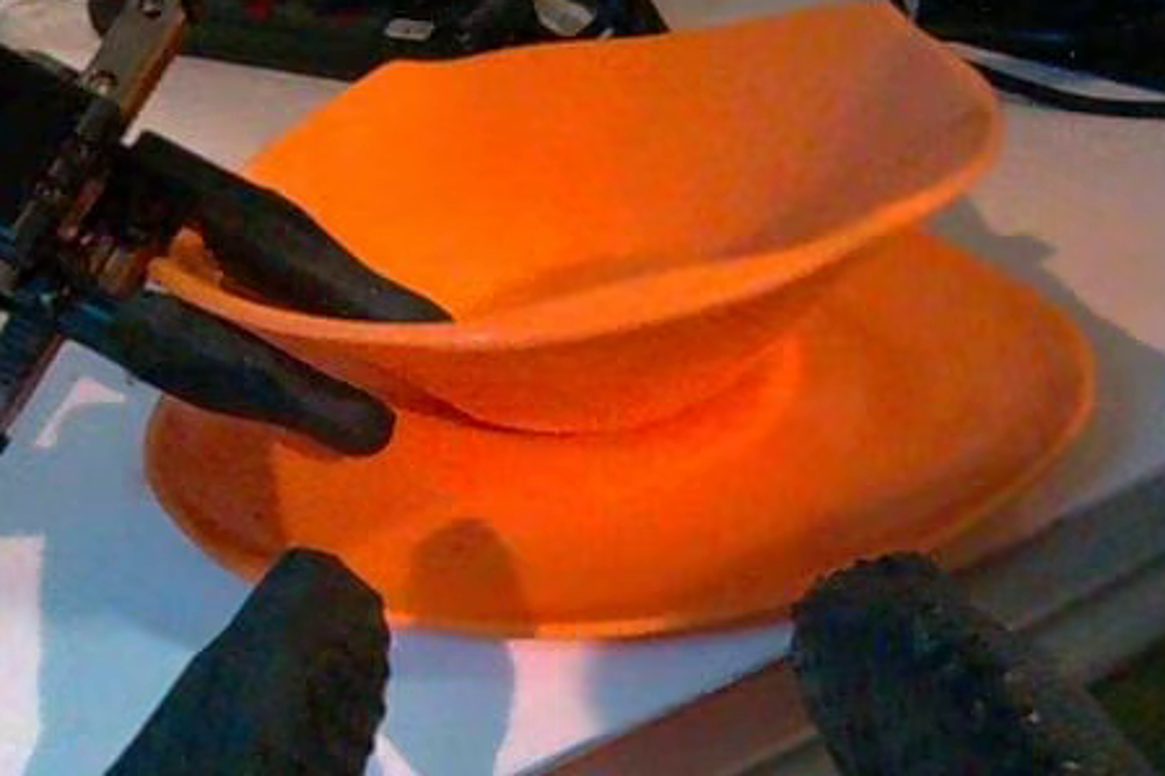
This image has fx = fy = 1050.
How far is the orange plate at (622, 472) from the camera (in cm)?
24.0
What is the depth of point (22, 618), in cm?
24.3
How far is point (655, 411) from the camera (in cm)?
23.6
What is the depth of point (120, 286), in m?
0.208
